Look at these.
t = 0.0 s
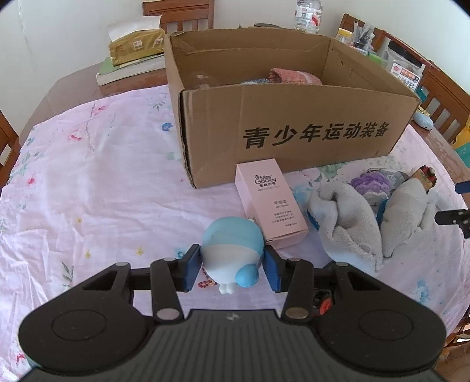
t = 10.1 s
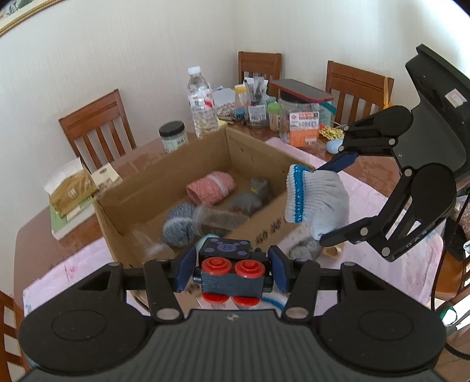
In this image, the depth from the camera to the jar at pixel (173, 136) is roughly 54.4 centimeters.
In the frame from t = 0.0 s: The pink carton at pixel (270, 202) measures 4.5 centimeters across.
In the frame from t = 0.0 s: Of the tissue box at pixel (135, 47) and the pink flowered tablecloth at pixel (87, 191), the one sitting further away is the tissue box.
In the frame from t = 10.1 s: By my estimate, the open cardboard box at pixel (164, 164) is 38.6 centimeters from the camera.
